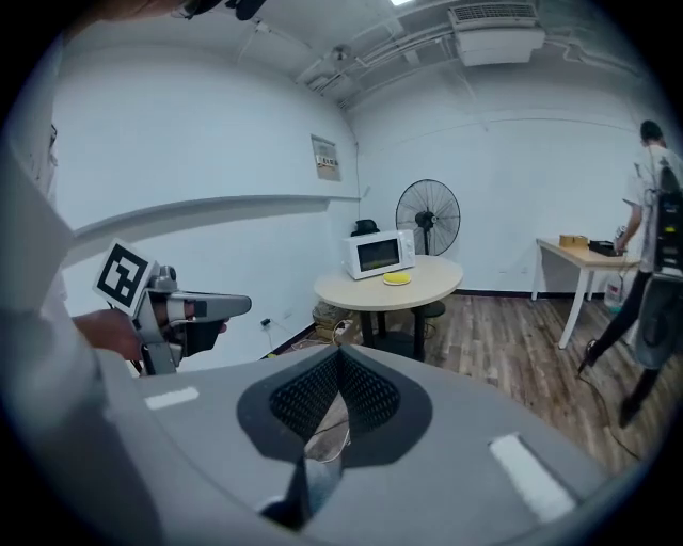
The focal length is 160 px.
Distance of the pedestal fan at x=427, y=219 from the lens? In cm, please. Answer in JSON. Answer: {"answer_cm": 149.4}
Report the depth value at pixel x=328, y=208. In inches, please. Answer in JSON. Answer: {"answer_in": 74.9}
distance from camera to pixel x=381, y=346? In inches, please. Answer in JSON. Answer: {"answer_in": 52.6}
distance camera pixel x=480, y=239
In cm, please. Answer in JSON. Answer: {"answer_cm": 157.8}
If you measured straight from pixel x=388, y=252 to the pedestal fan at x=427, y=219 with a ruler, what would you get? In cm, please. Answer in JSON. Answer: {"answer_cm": 85.4}
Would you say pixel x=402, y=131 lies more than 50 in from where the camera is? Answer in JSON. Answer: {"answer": true}
